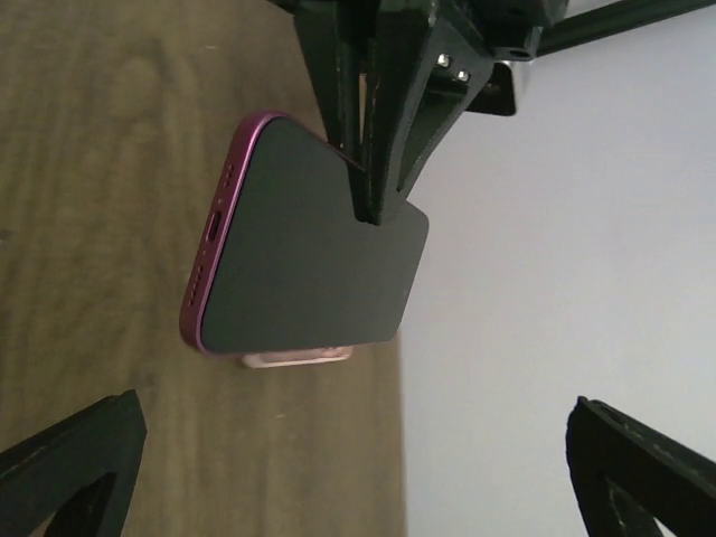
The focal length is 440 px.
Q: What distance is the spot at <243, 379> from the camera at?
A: 31.1 cm.
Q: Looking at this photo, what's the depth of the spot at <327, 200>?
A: 14.5 cm.
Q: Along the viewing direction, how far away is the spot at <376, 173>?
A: 15.8 cm.
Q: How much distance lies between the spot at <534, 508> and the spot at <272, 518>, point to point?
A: 36.3 cm.
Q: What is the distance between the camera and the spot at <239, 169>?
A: 11.0 cm.
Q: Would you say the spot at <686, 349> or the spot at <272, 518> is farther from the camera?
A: The spot at <686, 349>.
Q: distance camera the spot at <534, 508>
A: 52.7 cm.
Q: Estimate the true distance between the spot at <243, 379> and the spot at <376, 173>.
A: 21.0 cm.
